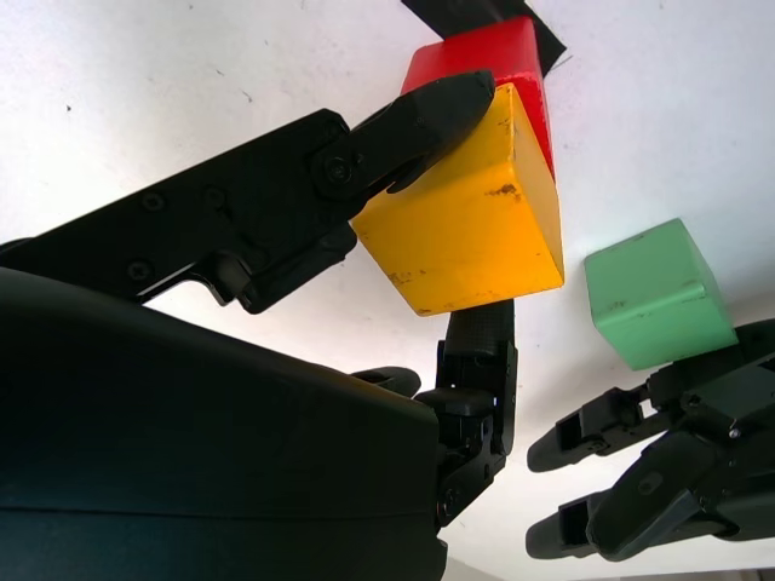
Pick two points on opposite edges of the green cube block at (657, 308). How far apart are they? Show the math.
Actual span ≈ 6.6 cm
Opposite edges: (630, 237), (677, 360)
Span in pixels = √((677 - 630)² + (360 - 237)²) = 132 px
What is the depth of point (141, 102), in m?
0.233
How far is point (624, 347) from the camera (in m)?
0.237
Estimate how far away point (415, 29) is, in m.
0.188
